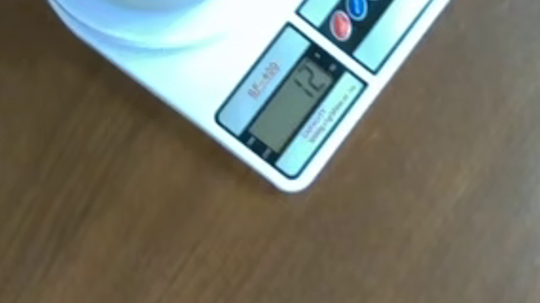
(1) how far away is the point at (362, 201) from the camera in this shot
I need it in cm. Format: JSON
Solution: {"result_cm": 34.3}
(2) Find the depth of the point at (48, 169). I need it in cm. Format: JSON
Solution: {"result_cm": 34.9}
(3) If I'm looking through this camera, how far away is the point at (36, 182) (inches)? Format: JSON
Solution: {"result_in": 13.7}
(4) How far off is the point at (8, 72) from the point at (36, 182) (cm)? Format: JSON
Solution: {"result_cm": 6.8}
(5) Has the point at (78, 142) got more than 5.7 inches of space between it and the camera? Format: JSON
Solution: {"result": true}
